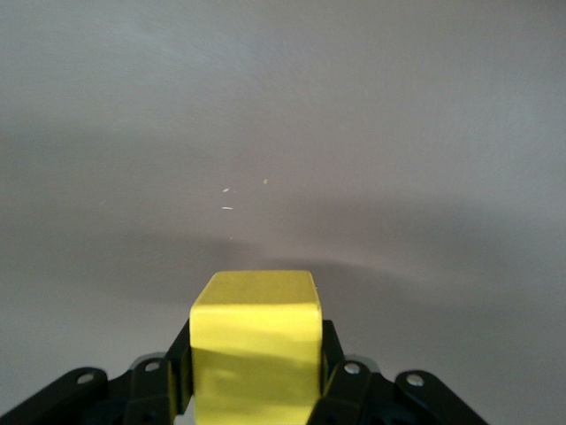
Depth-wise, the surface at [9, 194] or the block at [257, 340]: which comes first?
the block at [257, 340]
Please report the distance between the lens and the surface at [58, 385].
0.103m
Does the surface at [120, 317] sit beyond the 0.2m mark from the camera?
yes
